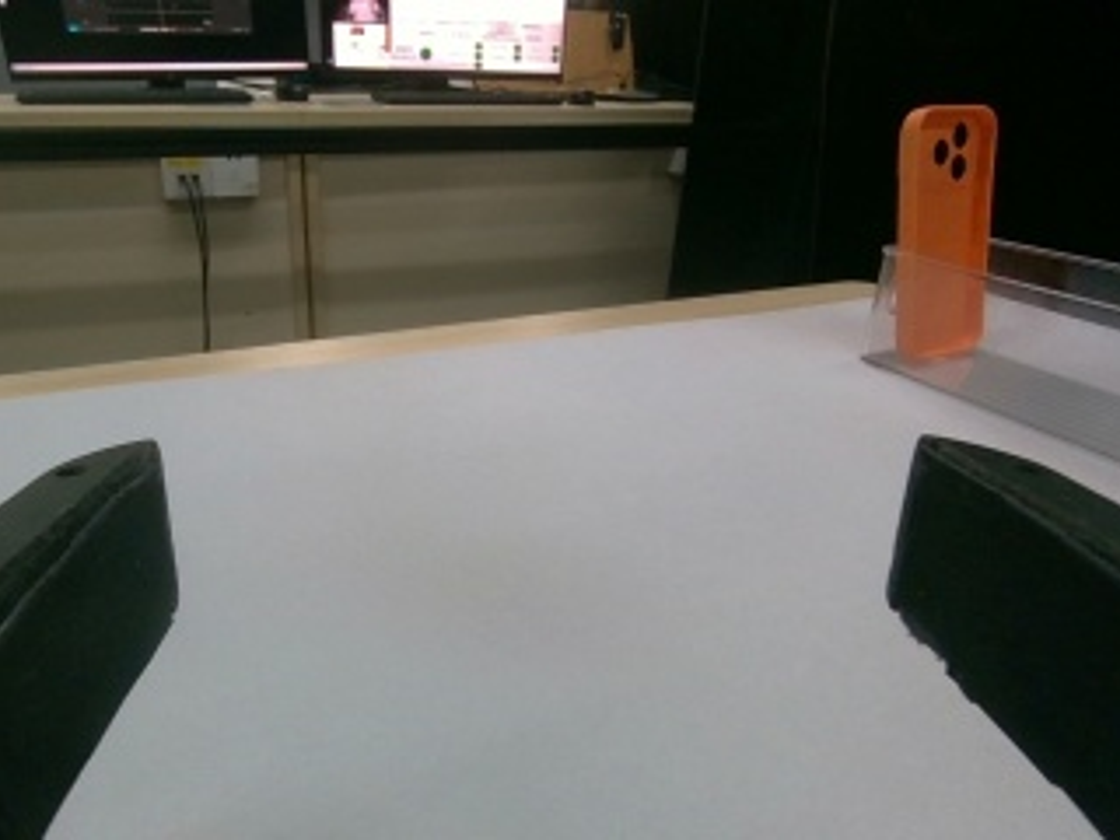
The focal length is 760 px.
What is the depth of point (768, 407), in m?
0.422
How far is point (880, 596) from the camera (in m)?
0.276
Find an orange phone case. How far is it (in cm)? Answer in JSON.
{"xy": [946, 141], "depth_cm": 46.5}
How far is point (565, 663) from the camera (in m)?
0.242
